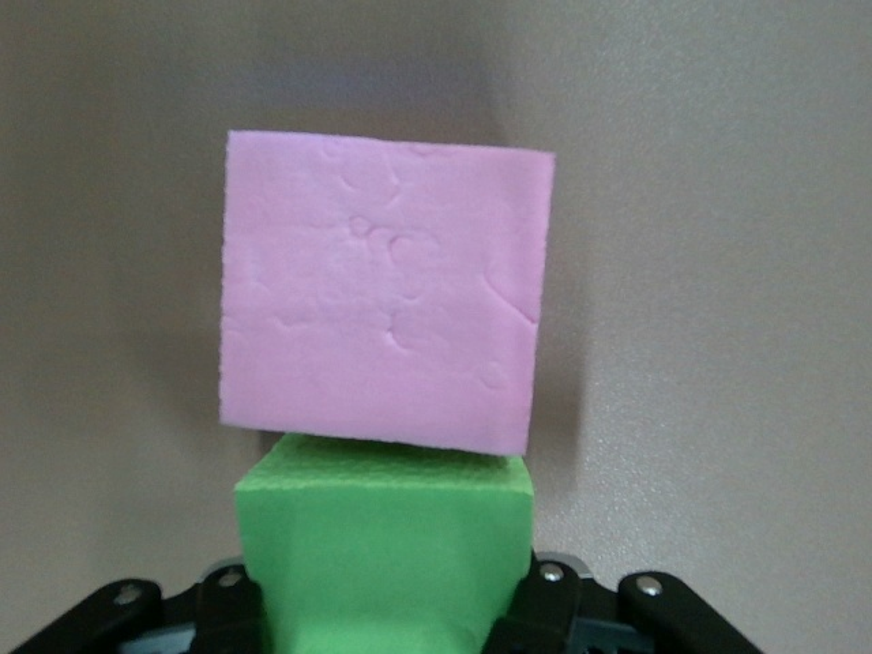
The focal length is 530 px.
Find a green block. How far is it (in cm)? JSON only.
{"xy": [383, 548], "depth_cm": 10.5}
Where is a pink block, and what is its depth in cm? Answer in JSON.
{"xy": [386, 262], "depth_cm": 10.1}
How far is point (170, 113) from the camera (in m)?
0.16
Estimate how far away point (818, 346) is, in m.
0.15
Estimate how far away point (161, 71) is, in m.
0.16
